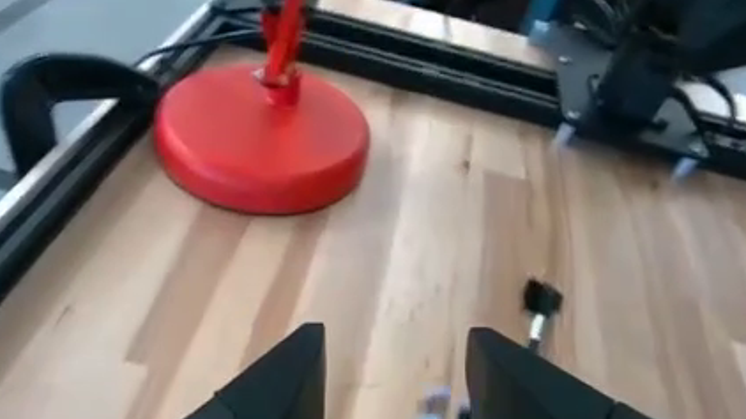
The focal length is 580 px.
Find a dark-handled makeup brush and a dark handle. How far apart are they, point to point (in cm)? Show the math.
Dark-handled makeup brush: at (541, 296), depth ≈ 35.0 cm
Dark handle: at (52, 80), depth ≈ 36.2 cm
Gap in the image plane ≈ 33.6 cm
Depth gap = 36.2 − 35.0 = 1.2 cm
Straight-line distance = √(gap in the image plane² + depth gap²) = √(33.6² + 1.2²) = 33.6 cm
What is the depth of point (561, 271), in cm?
37.5
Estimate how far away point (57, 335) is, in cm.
27.8
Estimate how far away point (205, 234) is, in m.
0.34
